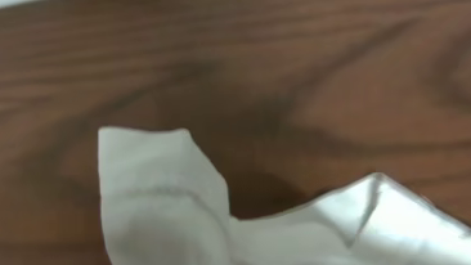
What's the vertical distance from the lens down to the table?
Around 18.7 cm.

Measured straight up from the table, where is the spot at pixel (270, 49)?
Around 0.0 cm.

